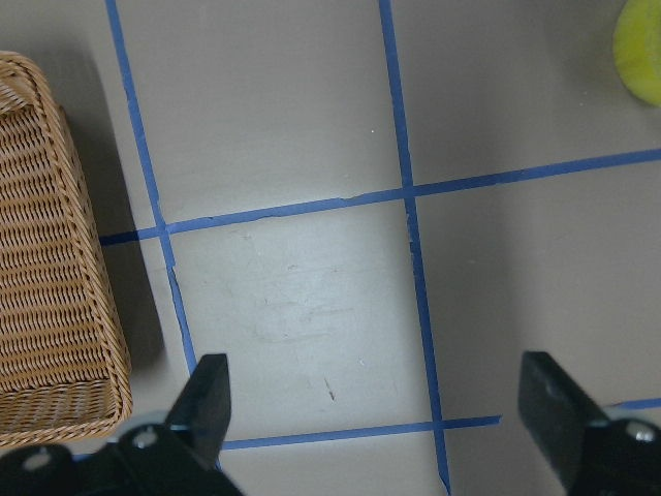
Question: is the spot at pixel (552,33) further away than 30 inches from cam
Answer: no

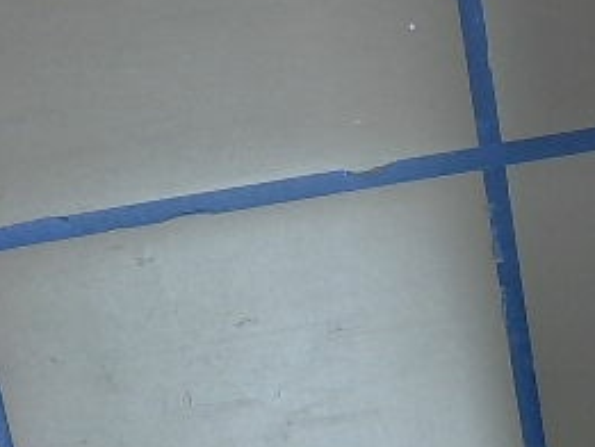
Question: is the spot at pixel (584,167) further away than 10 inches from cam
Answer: yes

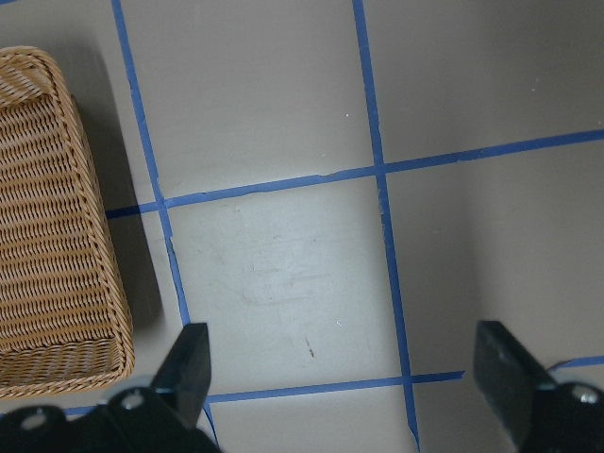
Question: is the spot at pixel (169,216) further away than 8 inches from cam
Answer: yes

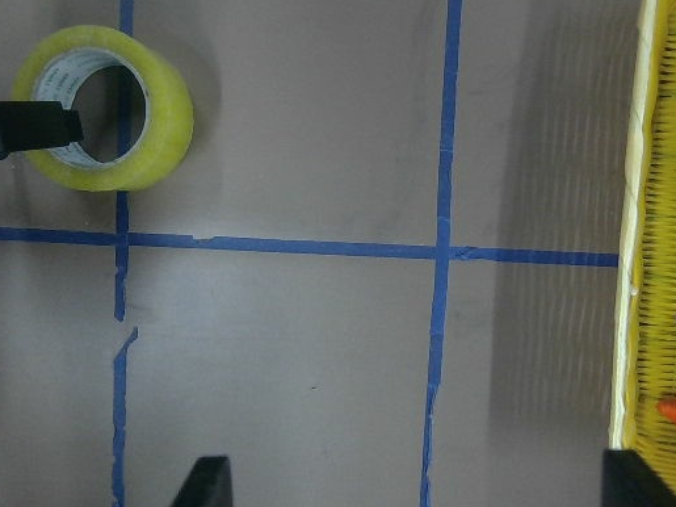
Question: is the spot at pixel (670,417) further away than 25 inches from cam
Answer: no

